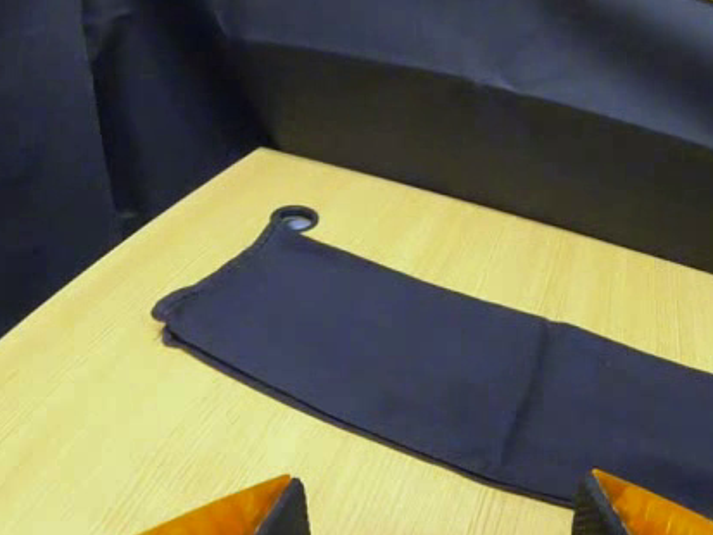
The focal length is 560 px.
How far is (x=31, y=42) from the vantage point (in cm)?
59.1

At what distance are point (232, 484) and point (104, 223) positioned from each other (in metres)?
0.617

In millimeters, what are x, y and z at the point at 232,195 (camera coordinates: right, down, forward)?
(-154, -98, 662)

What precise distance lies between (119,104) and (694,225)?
2.612 feet

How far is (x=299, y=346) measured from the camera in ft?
1.441

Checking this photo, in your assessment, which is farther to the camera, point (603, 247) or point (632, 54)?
point (603, 247)

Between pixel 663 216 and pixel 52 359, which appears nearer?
pixel 52 359

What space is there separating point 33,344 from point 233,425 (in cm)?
20.7

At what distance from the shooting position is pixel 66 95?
0.669 meters

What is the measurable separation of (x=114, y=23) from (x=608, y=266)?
75.5cm

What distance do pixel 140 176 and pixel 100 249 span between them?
144 mm

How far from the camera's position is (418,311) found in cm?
48.6

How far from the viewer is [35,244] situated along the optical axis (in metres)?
0.737

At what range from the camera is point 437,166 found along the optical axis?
0.649m

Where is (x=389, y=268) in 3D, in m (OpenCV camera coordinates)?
(0.032, 0.001, 0.540)

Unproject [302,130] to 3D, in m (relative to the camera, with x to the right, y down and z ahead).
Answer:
(-0.074, -0.202, 0.700)

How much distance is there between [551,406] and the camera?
1.321 ft

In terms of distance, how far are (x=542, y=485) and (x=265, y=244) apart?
0.367m

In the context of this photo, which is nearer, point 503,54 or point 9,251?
point 503,54

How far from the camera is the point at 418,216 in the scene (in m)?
0.642

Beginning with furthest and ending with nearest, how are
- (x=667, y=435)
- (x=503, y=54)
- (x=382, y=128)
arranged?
(x=382, y=128), (x=503, y=54), (x=667, y=435)

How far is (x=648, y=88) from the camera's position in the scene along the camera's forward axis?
1.515ft

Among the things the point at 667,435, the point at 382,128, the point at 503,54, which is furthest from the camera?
the point at 382,128
